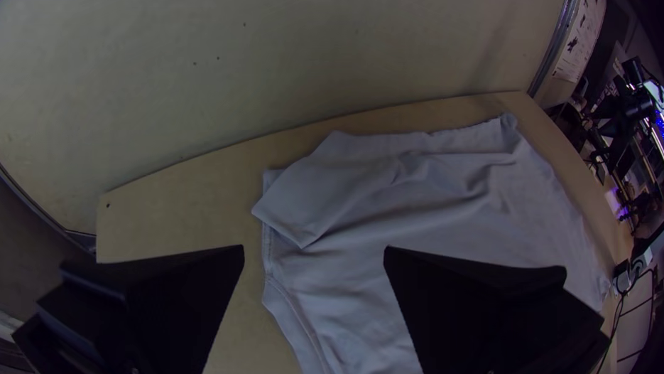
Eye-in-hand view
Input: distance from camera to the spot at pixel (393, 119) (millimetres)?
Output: 406
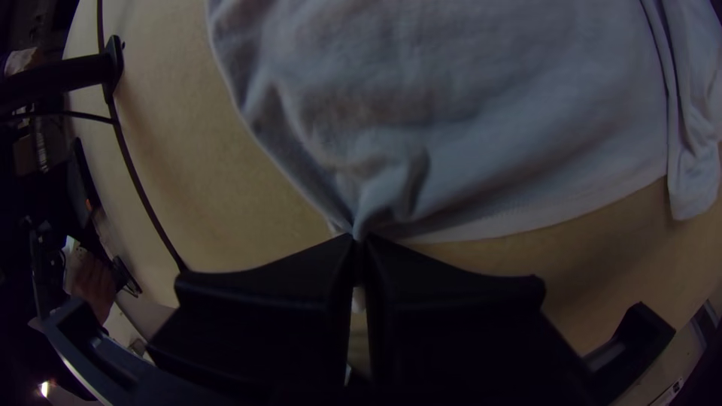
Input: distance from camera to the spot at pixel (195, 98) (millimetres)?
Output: 118
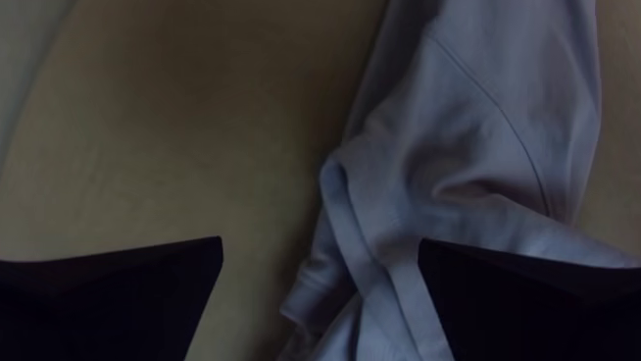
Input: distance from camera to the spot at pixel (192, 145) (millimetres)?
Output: 199
